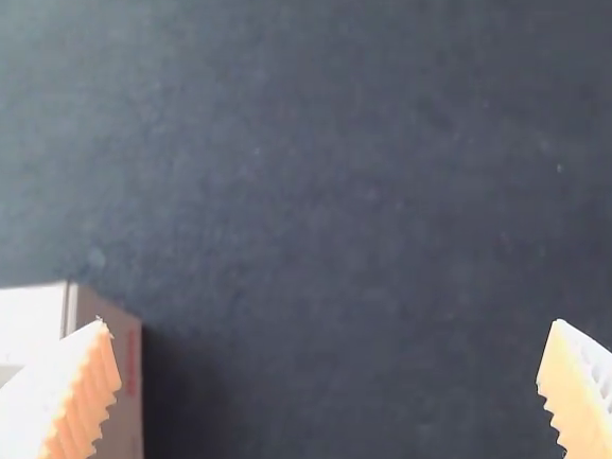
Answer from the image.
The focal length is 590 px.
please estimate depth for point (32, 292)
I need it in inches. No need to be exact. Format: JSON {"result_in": 12}
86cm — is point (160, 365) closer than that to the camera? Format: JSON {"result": true}
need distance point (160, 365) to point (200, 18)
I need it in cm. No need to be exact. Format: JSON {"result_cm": 31}
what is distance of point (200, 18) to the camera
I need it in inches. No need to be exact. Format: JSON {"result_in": 20}
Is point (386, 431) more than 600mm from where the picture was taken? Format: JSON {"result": false}
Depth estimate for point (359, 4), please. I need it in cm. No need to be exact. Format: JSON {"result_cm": 47}
